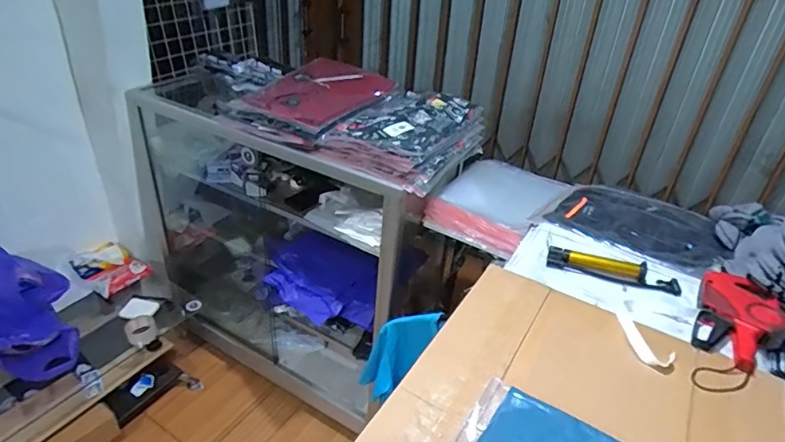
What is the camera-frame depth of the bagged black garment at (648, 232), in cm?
113.5
